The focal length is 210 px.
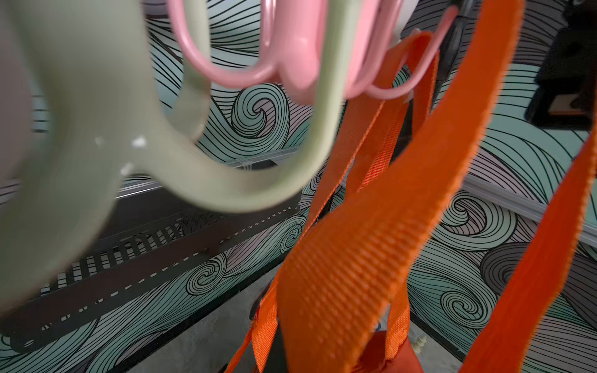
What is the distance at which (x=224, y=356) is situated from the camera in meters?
0.500

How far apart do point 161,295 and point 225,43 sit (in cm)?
52.2

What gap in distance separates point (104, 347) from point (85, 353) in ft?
0.097

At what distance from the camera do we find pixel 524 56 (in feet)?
1.277

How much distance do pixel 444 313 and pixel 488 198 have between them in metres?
0.374

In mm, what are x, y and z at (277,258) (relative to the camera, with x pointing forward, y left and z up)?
(776, 62, -235)

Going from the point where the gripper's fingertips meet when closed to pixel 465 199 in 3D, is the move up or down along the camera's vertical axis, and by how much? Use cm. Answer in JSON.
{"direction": "up", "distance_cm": 2.9}

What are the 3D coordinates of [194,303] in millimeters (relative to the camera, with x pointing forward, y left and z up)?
(573, 274, -289)

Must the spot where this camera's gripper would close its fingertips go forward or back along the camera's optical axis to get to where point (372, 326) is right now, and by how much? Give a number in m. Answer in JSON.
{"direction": "back", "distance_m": 0.042}

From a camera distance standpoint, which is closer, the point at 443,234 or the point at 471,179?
the point at 471,179

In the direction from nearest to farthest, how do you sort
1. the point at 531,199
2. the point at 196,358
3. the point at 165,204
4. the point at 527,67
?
the point at 196,358 → the point at 165,204 → the point at 527,67 → the point at 531,199

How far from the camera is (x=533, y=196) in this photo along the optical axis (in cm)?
43.1

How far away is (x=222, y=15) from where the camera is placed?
0.342 meters

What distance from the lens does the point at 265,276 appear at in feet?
2.253

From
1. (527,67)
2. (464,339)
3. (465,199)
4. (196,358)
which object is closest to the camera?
(196,358)

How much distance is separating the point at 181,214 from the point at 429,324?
0.793m

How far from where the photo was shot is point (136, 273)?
0.807 ft

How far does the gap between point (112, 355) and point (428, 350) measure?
659 millimetres

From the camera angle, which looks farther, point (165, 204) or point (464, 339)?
point (464, 339)

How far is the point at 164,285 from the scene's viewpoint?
0.484 m

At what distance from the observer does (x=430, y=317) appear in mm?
665

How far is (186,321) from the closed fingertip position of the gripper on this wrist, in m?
0.621

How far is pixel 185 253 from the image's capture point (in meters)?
0.283

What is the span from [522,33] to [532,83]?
0.087 meters

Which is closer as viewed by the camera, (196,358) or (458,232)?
(196,358)

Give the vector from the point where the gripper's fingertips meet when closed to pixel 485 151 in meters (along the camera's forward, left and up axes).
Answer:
(0.370, -0.426, 0.131)

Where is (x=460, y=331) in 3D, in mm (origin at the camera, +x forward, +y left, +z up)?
(613, -489, -387)
